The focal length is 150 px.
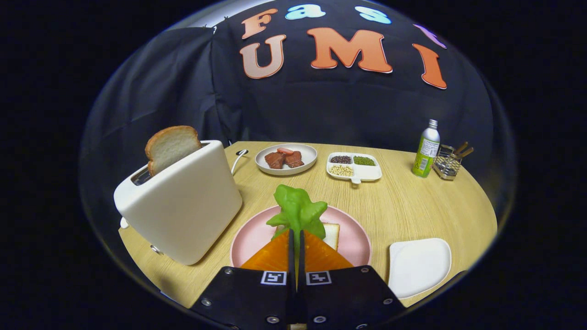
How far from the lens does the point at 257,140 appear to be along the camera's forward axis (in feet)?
3.197

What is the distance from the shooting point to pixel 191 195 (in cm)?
16.7

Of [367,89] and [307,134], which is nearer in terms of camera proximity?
[367,89]

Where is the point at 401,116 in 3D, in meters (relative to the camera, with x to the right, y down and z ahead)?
(0.486, -0.293, 0.535)

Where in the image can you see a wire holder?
(449,163)

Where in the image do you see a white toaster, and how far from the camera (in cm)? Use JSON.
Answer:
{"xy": [184, 206], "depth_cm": 15.4}

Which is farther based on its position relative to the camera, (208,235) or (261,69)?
(261,69)

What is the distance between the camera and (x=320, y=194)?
1.132 feet

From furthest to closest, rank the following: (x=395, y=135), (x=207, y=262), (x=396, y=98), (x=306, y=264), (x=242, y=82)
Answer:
(x=242, y=82), (x=395, y=135), (x=396, y=98), (x=207, y=262), (x=306, y=264)

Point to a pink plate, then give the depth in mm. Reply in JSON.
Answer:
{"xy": [355, 243], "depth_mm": 194}

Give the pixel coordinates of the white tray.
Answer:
[419, 265]

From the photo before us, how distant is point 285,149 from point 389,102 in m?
0.538

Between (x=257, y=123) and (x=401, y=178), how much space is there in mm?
848

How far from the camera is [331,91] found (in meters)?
0.607

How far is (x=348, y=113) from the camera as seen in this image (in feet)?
2.097

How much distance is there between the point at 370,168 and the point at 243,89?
88.7 centimetres

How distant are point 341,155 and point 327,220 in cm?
33.6

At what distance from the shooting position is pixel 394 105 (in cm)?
51.9

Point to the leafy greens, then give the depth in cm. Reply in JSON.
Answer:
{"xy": [298, 210], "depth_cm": 15.6}

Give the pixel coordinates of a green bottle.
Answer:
(427,149)

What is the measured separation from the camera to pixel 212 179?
209mm

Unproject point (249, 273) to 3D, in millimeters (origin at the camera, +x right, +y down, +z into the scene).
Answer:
(-27, 66, 62)

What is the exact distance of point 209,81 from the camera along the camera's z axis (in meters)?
0.685
